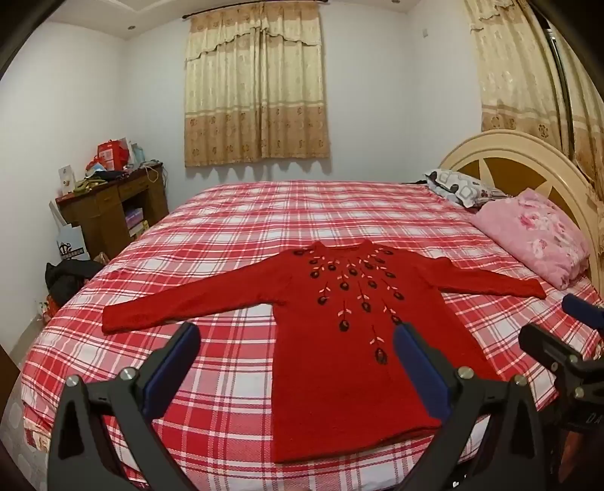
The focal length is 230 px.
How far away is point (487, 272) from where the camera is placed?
492mm

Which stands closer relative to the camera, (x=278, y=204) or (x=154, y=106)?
(x=278, y=204)

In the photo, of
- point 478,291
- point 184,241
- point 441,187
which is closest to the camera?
point 478,291

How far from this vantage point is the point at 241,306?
441 millimetres

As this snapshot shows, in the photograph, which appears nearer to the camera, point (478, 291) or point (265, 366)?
point (265, 366)

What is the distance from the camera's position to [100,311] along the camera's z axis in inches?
15.11

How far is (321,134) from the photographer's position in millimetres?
2061

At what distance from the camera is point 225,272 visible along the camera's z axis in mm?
542

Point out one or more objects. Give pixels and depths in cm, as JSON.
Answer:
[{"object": "bed", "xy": [242, 234], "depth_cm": 74.6}, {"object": "red knit sweater", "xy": [340, 363], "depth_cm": 31.6}]

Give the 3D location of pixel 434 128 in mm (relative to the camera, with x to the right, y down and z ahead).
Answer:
(1305, -1206, 1632)

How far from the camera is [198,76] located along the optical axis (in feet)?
5.574

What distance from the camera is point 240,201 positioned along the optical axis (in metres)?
1.108

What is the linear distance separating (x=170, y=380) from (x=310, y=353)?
0.288 meters

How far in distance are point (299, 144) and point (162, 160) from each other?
1565mm

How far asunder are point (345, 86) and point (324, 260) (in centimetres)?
219.3

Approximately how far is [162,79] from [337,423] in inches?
120.60

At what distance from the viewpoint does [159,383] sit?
0.066m

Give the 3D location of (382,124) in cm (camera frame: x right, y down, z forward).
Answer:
(91.1, -139.5, 202.0)
